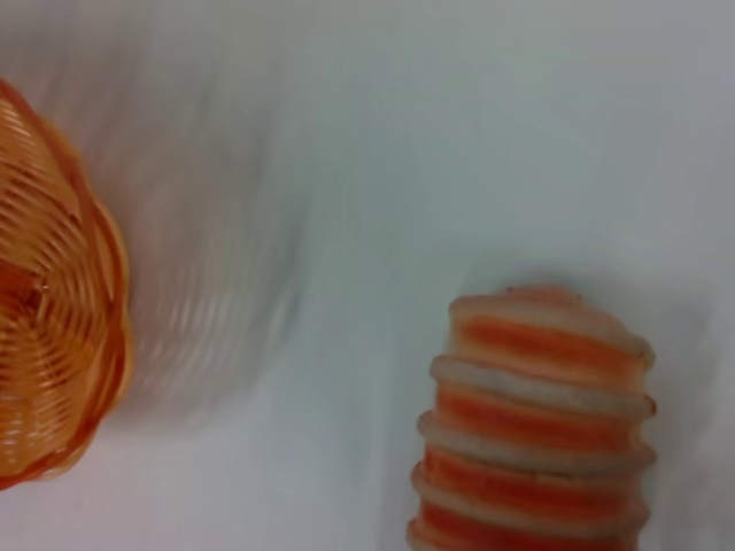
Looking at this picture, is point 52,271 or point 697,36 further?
point 52,271

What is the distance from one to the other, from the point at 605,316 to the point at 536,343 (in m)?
0.021

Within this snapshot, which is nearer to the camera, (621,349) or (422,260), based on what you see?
(621,349)

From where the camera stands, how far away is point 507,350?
177 mm

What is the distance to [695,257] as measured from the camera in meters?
0.198

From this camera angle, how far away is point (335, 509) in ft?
0.718

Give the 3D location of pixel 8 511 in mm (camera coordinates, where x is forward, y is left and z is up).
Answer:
(247, 129, -83)

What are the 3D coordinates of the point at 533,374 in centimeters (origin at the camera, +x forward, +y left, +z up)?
(17.3, -3.9, -2.4)

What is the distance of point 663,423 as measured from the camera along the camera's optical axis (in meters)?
0.199

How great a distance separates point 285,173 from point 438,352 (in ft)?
0.251

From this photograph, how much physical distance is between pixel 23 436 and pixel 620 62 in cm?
22.4

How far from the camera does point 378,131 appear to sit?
0.725 ft

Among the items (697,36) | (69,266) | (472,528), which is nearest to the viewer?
(472,528)

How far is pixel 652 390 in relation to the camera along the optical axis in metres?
0.200

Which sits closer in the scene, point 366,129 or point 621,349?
point 621,349

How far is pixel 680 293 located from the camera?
199 millimetres

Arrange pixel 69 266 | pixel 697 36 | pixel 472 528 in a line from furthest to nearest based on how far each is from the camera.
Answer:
pixel 69 266 > pixel 697 36 > pixel 472 528

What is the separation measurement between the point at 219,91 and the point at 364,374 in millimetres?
106

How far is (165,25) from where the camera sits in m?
0.240

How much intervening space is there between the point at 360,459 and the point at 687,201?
0.405ft

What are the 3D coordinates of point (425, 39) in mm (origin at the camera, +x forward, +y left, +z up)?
(219, -16, 74)

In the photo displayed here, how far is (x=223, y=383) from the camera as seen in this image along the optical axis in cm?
23.0

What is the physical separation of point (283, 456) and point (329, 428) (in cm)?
1.8
